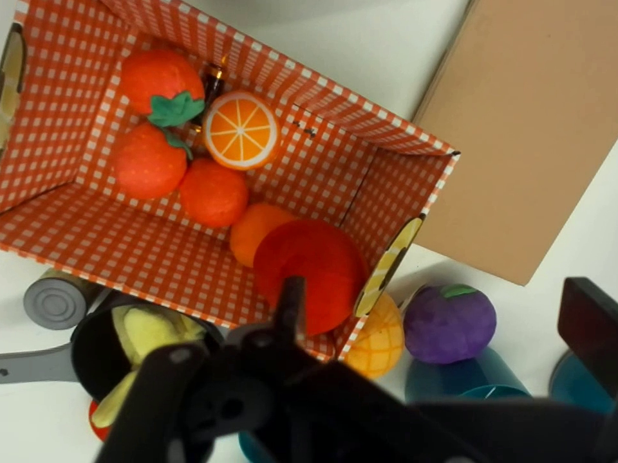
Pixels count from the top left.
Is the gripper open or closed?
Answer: The gripper looks open, with a gap between its dark fingers.
Estimate the camera's range to the purple toy at (450, 325).
Answer: 393 mm
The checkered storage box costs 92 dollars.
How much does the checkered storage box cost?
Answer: The checkered storage box costs 92 dollars.
Looking at this photo, is the spot at pixel (64, 181) or the spot at pixel (470, 279) farther from where the picture was taken?
Answer: the spot at pixel (470, 279)
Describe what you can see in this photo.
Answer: A red and white checkered box holding several red and orange toy fruits sits on a white surface. Around it are a brown cardboard-like item, a purple round toy, a yellow-orange toy, a can, a dark pan with yellow items in it, and some teal cups. Dark gripper parts cover the bottom of the view.
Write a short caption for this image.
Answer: Toy fruits in a red checkered box
Quick check: how far is the spot at pixel (184, 115) from the purple toy at (450, 325)?
Answer: 268 mm
